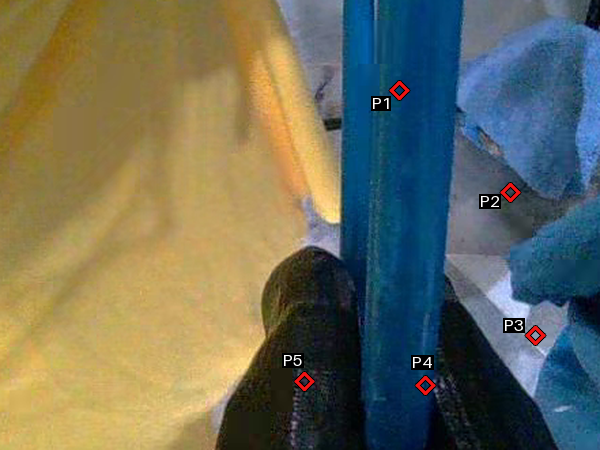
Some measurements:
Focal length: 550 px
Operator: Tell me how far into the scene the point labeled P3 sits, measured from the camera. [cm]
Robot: 69.6 cm
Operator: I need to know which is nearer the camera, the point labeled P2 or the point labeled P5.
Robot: the point labeled P5
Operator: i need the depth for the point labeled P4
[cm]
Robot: 5.9 cm
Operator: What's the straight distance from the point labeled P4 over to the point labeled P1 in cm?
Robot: 3.2 cm
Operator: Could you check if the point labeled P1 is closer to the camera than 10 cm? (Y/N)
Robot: Y
